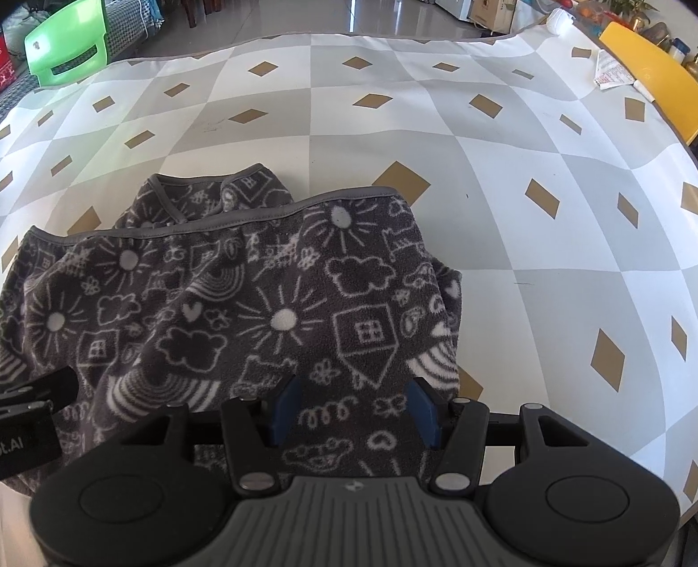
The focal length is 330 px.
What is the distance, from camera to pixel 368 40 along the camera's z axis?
57.6 cm

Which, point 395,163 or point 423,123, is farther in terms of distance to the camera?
point 423,123

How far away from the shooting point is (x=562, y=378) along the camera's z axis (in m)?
0.21

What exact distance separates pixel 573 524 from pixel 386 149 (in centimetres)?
33.4

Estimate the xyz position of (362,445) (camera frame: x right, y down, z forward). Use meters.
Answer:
(0.007, 0.085, 0.160)

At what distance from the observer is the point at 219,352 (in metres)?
0.18

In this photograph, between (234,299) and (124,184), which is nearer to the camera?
(234,299)

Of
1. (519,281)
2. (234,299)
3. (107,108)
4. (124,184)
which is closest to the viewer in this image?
(234,299)

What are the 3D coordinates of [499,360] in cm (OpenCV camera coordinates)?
(10.8, 5.4, 21.8)

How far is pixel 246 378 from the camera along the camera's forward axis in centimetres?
16.9

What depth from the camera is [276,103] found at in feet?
1.38

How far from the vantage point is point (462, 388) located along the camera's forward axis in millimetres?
206

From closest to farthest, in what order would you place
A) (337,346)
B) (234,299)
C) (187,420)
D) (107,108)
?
(187,420), (337,346), (234,299), (107,108)

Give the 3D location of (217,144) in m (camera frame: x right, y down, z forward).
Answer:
(-0.147, -0.158, 0.333)

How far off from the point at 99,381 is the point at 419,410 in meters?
0.19

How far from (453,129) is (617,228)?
241 millimetres

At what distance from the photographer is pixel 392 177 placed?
29.6 cm

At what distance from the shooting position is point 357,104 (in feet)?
1.30

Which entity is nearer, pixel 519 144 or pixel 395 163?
pixel 395 163

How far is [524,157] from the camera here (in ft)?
1.15

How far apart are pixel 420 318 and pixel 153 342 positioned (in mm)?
160

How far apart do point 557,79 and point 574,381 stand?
0.62 meters

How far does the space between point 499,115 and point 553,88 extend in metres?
0.26
